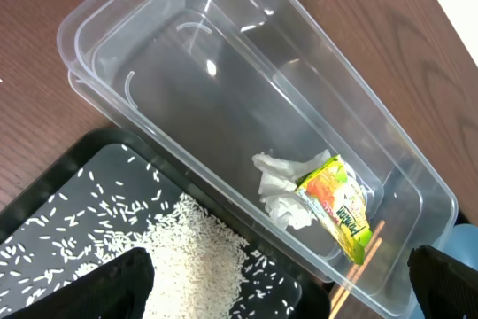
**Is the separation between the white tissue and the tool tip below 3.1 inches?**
nope

